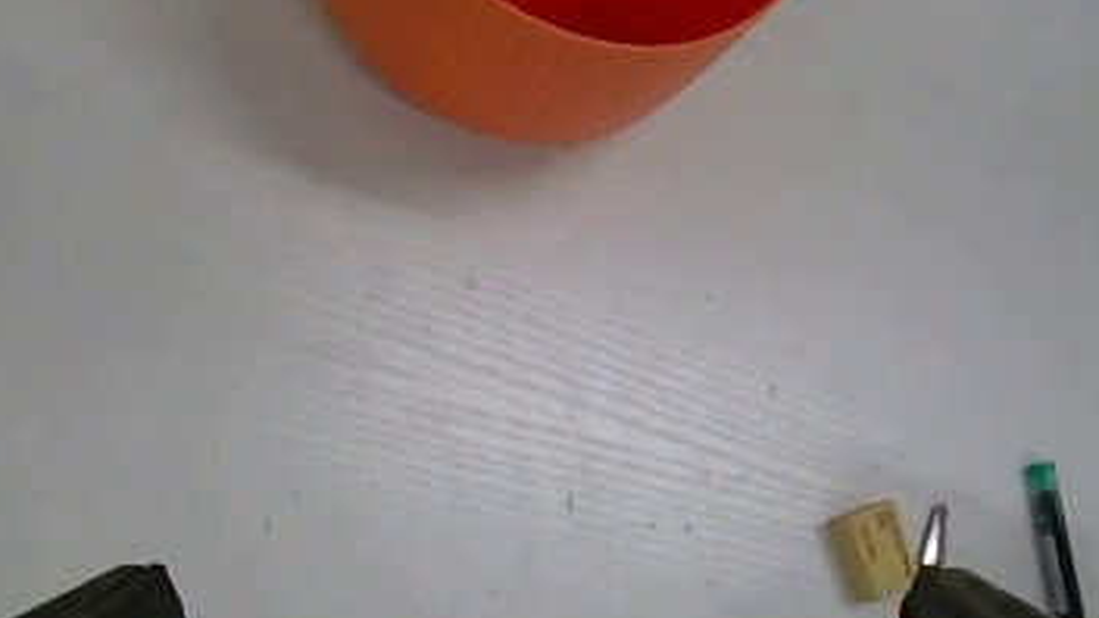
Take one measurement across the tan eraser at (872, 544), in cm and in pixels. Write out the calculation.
Real size ≈ 3.2 cm
Endpoints: (860, 510), (891, 595)
Size in pixels = √((891 − 860)² + (595 − 510)²) = 90 px
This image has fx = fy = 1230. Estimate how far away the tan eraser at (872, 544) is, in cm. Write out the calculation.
Distance from the camera = focal length × real size ÷ size in pixels = 1230 × 3.2 ÷ 90 = 43.7 cm
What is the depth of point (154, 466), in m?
0.357
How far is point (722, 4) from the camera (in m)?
0.364
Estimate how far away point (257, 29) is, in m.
0.389
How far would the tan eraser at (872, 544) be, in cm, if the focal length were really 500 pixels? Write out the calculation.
Distance from the camera = focal length × real size ÷ size in pixels = 500 × 3.2 ÷ 90 = 17.8 cm
